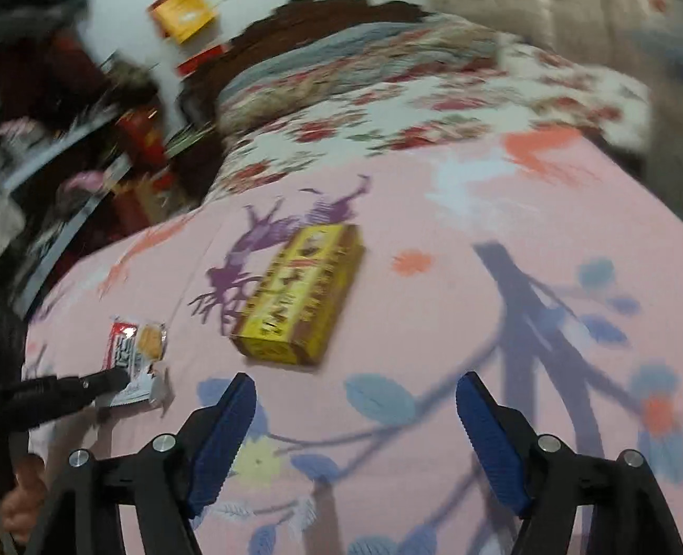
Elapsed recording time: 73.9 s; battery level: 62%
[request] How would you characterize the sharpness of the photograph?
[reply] The image is somewhat soft overall, and the background is noticeably blurred.
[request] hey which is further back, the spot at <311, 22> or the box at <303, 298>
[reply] The spot at <311, 22>
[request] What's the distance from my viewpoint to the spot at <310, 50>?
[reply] 63.2 inches
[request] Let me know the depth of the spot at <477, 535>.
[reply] 4.0 inches
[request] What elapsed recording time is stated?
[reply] The stated elapsed recording time is 73.9 s.
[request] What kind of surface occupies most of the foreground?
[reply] It is a pink fabric surface printed with branches, leaves and other colorful motifs.
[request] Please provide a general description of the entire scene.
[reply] A yellow and brown box and a small shiny packet rest on a pink patterned cloth, with dark gripper fingers with blue pads visible at the bottom. Behind them are floral bedding and a dark carved headboard, while cluttered shelves stand on the left.
